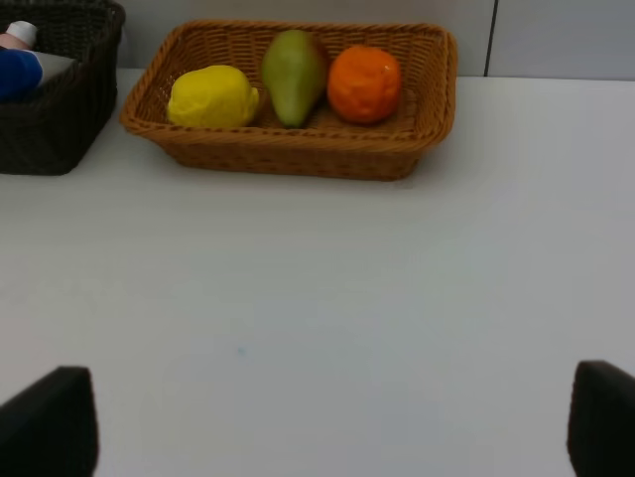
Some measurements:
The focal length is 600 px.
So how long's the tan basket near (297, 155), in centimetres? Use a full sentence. The actual length of the tan basket near (297, 155) is close to 30.0 centimetres.
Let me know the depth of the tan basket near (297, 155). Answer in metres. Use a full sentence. In this image, the depth of the tan basket near (297, 155) is roughly 0.540 metres.
